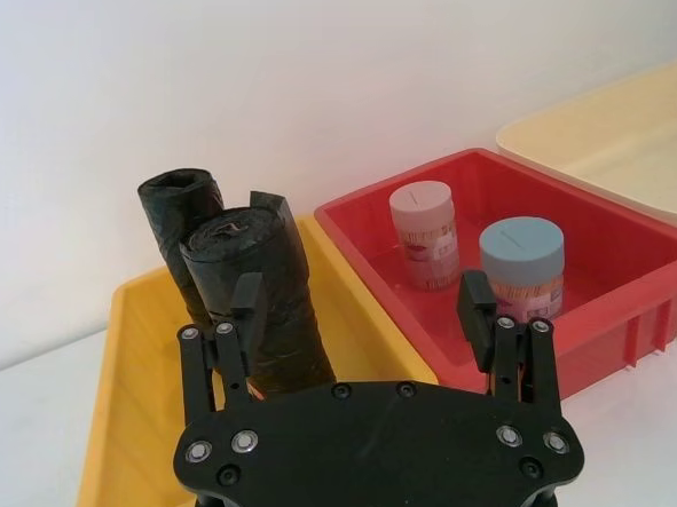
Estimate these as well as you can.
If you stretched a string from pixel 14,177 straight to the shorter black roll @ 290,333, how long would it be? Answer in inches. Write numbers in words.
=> thirteen inches
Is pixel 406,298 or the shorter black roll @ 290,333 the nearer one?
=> the shorter black roll @ 290,333
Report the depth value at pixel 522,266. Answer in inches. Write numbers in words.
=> eleven inches
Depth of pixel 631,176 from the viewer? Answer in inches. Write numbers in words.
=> twenty inches
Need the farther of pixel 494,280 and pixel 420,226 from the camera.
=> pixel 420,226
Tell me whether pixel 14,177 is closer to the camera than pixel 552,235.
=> no
